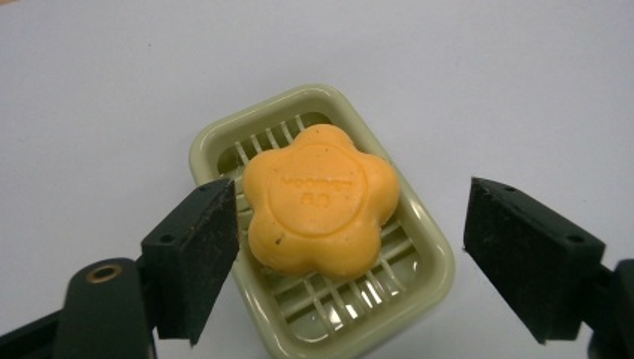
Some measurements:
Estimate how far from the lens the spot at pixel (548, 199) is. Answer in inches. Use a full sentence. The depth of the spot at pixel (548, 199) is 6.9 inches.
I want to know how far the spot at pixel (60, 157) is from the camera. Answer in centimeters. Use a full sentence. In camera coordinates, the spot at pixel (60, 157) has a depth of 19.1 centimeters.
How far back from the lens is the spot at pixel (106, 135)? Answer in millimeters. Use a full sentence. Seen from the camera, the spot at pixel (106, 135) lies at a depth of 197 millimeters.
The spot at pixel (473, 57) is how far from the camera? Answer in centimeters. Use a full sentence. The camera is separated from the spot at pixel (473, 57) by 21.7 centimeters.
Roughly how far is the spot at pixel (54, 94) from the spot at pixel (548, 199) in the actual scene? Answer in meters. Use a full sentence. Measured point to point, the spot at pixel (54, 94) and the spot at pixel (548, 199) are 0.306 meters apart.
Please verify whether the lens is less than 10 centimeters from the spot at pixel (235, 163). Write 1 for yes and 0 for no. 0
